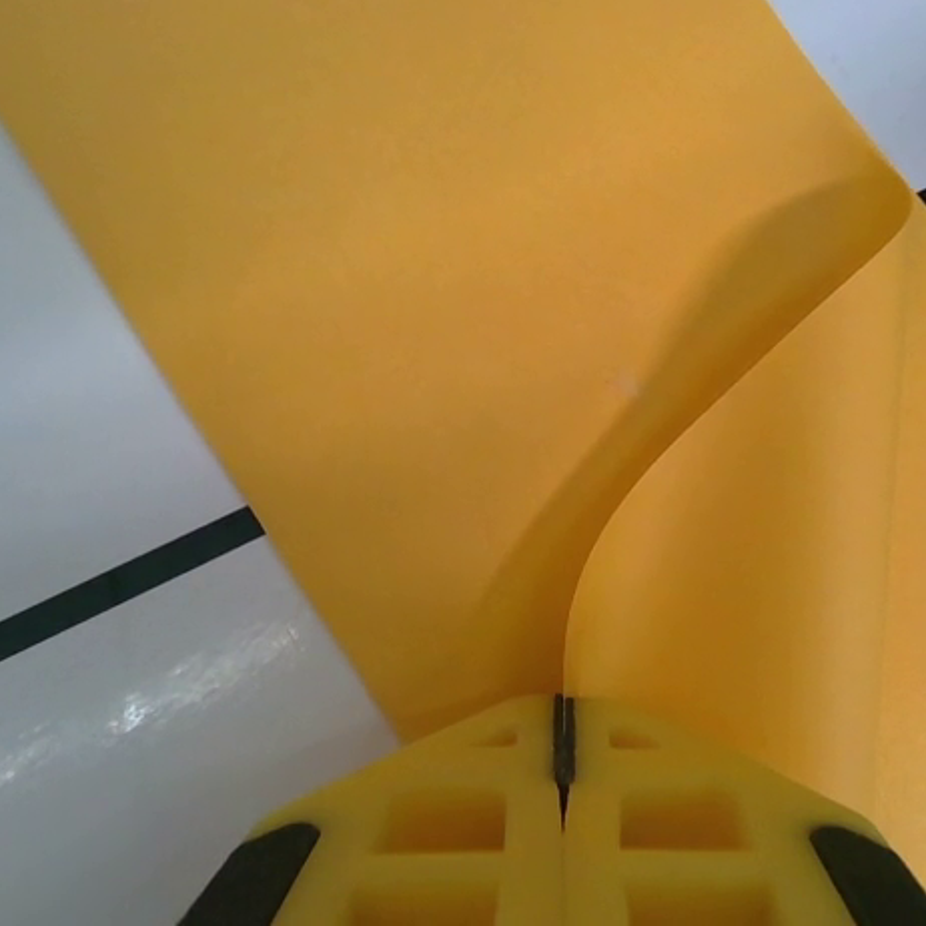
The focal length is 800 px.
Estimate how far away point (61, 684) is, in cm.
8.7
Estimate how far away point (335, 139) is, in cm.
9.9
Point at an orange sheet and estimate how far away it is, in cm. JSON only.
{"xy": [582, 355], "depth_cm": 10.2}
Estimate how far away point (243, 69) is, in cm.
9.8
